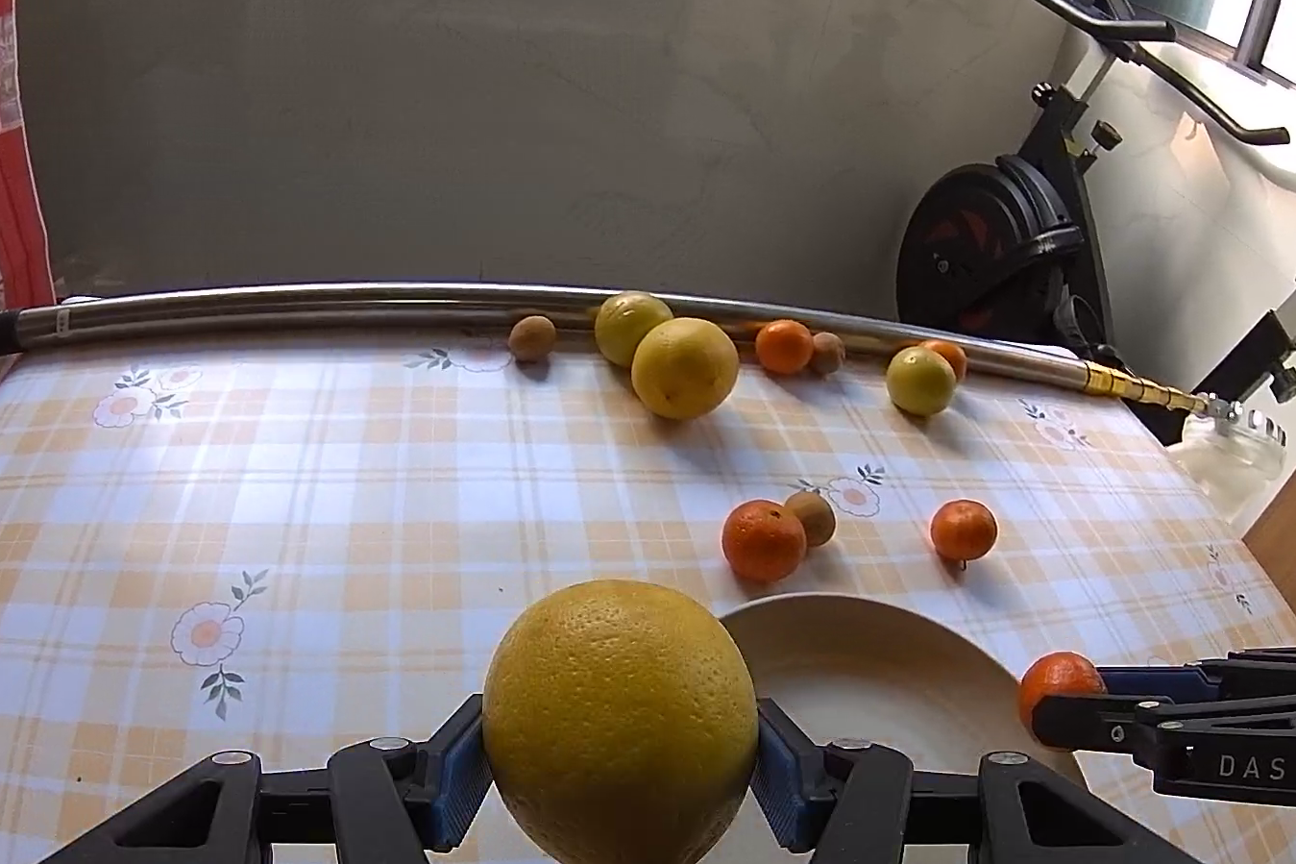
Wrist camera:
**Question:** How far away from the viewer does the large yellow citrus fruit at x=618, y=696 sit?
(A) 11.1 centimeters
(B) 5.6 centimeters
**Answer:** A

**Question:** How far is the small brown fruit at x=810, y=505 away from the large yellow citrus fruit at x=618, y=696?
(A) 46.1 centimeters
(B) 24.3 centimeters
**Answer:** B

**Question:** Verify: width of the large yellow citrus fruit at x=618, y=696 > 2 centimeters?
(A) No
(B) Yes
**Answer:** B

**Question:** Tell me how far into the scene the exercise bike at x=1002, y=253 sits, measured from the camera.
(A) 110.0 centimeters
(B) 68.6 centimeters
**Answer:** A

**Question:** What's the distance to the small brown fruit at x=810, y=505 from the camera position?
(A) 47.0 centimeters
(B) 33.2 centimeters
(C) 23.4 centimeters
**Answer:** B

